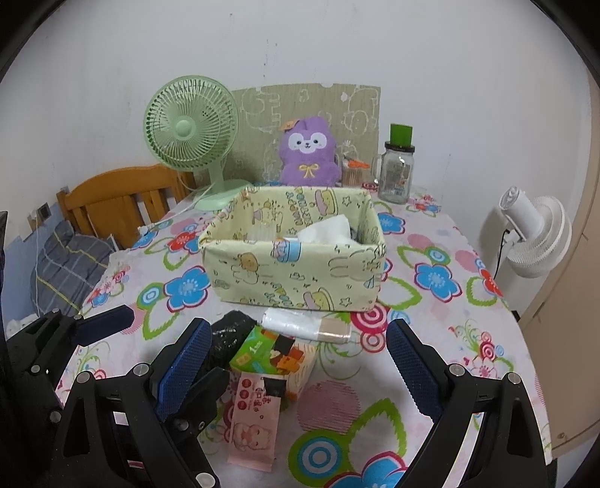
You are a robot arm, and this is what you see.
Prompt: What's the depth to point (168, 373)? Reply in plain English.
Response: Estimated at 6.7 cm.

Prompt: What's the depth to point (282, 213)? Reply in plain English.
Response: Estimated at 35.5 cm.

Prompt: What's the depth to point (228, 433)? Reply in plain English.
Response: Estimated at 15.8 cm.

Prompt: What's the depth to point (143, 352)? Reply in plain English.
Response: Estimated at 22.3 cm.

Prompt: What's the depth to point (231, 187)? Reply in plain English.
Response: Estimated at 57.9 cm.

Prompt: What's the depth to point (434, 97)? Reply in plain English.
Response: Estimated at 43.2 cm.

